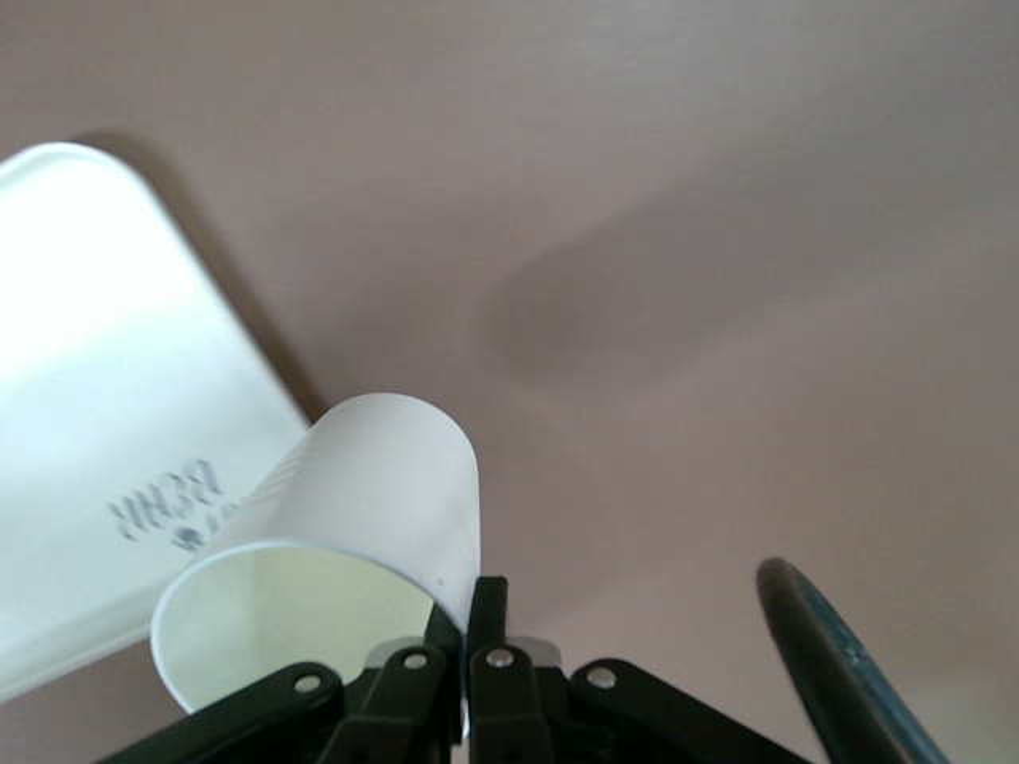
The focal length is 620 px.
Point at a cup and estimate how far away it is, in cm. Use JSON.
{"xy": [330, 565], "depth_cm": 18.9}
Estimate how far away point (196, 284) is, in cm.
27.2
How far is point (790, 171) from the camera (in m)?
0.269
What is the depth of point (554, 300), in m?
0.287
